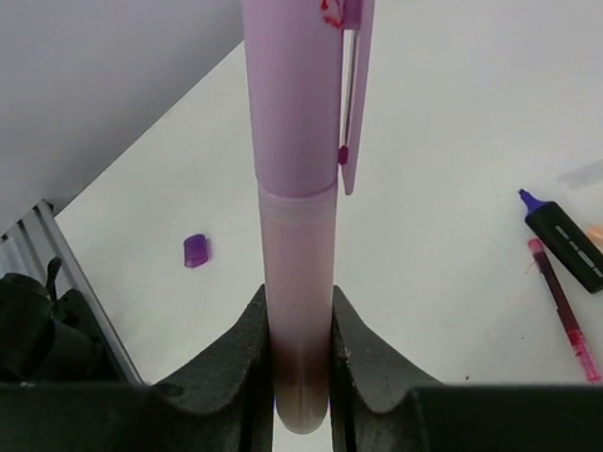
- Does the camera see the surface at column 366, row 257 at a greater distance than the surface at column 189, row 9? Answer yes or no.
- No
- What's nearer the camera in this picture, the surface at column 15, row 332 or the surface at column 213, row 23? Answer in a sentence.
- The surface at column 15, row 332 is closer.
- What's the camera's distance to the surface at column 492, row 296, in mm? Tell me briefly.
- About 371 mm.
